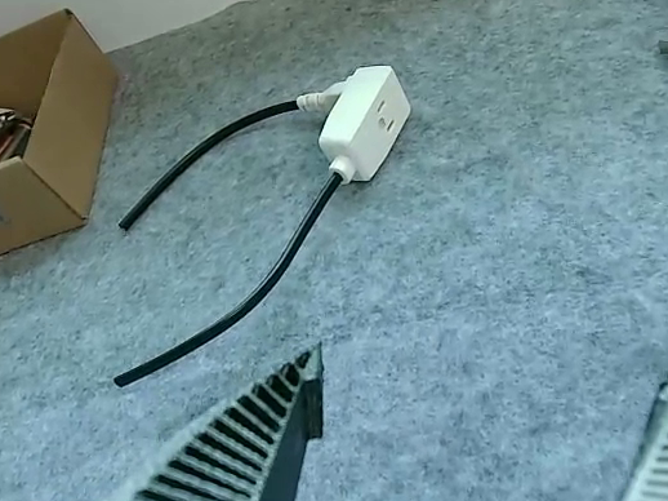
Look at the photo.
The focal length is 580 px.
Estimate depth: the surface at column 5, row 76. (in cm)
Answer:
50 centimeters
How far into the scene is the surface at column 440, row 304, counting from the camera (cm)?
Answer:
26 centimeters
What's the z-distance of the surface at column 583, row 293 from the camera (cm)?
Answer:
24 centimeters
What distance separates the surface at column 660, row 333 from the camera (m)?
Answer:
0.22 meters
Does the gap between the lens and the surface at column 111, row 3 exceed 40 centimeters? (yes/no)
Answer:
yes
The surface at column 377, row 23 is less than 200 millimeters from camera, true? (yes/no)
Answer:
no
